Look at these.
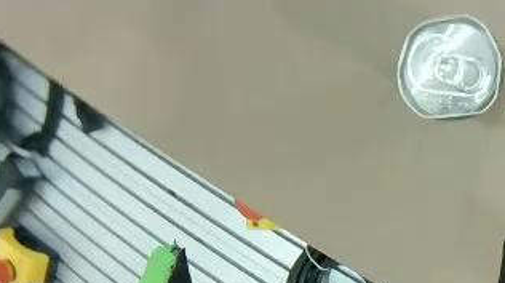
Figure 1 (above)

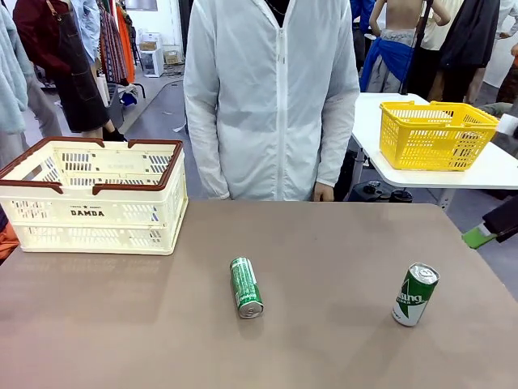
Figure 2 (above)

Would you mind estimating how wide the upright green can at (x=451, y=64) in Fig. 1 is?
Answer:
1.9 inches.
